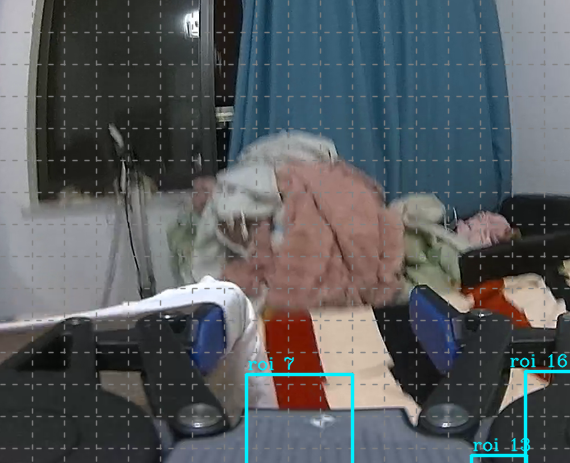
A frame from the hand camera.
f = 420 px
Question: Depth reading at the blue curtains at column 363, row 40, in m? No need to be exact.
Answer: 1.9 m, roughly.

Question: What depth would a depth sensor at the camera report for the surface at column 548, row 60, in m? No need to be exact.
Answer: 1.6 m from the camera.

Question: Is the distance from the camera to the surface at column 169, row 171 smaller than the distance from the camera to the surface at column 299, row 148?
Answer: No.

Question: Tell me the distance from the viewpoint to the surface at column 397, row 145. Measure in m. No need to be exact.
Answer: About 1.9 m from the camera.

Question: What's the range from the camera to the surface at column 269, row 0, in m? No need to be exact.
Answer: It's about 1.8 m away.

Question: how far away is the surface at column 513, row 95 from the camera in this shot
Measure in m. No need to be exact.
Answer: The surface at column 513, row 95 sits about 1.9 m away.

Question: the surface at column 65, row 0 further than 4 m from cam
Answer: No.

